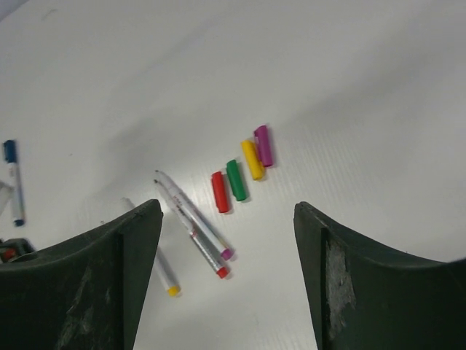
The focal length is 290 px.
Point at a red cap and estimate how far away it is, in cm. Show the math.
Location: (220, 192)
Endpoints: (216, 172), (224, 212)
Apparent span = √((224 - 216)² + (212 - 172)²) = 41 px
Physical span ≈ 4.2 cm
Depth = focal length · physical span / apparent span = 290 · 4.2 / 41 = 29.7 cm
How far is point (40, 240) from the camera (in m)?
0.380
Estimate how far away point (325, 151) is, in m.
0.271
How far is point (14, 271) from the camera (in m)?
0.058
